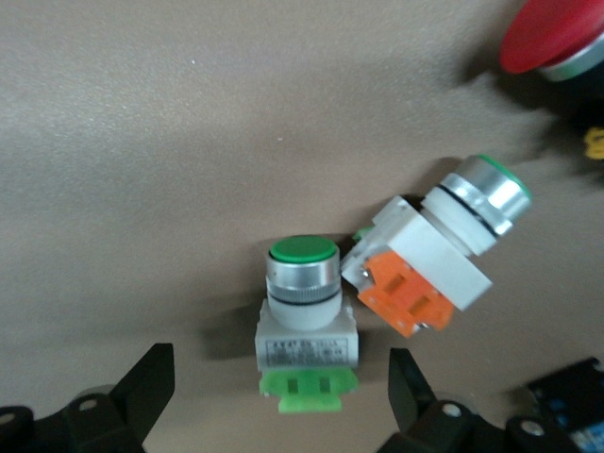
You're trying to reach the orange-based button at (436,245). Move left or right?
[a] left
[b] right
[b]

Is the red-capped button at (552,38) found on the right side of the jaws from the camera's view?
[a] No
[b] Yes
[b]

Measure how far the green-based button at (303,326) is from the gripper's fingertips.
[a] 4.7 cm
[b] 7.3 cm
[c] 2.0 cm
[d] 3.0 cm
[a]

